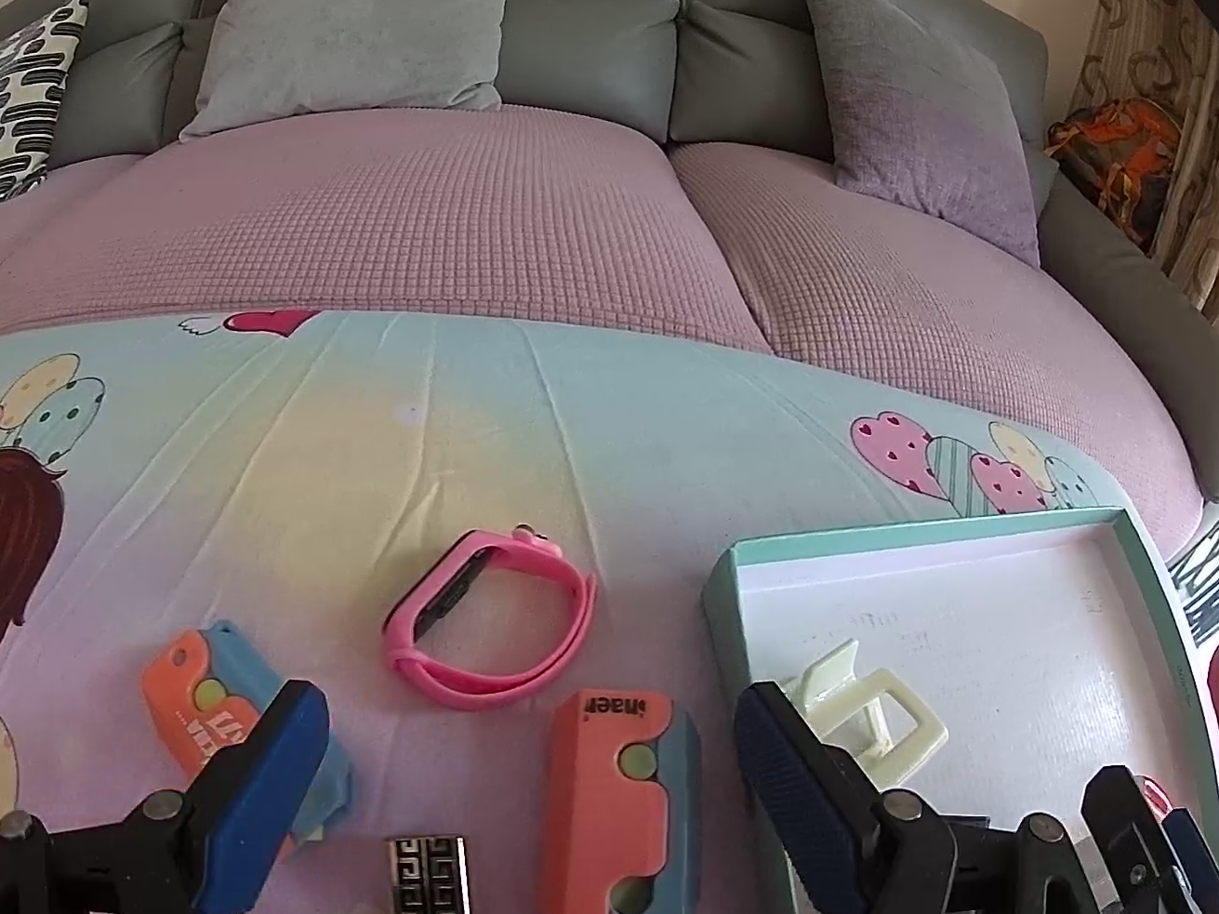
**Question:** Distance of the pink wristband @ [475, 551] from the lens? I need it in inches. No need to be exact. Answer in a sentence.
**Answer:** The pink wristband @ [475, 551] sits 7 inches from the camera.

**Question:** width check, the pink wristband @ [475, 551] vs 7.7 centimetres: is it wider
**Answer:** nope

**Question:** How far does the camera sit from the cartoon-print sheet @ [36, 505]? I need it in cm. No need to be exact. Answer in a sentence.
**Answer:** The camera is separated from the cartoon-print sheet @ [36, 505] by 19 centimetres.

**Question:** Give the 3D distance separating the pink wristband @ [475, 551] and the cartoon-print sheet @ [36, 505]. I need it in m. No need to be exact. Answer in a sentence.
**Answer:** A string stretched from the pink wristband @ [475, 551] to the cartoon-print sheet @ [36, 505] would measure 0.20 metres.

